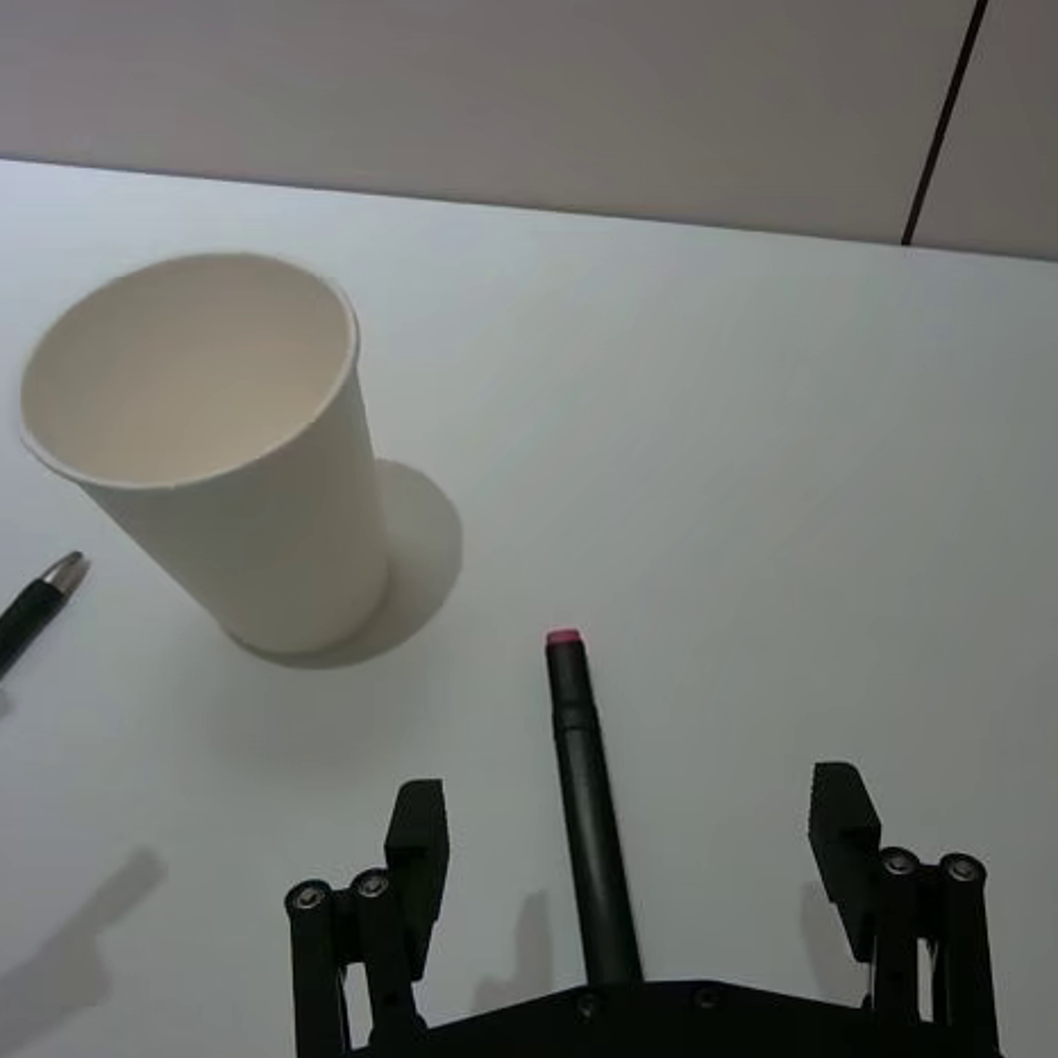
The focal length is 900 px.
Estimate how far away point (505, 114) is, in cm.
41.3
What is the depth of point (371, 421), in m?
0.372
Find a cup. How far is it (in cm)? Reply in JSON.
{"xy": [189, 393], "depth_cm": 27.7}
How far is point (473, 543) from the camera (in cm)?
33.7
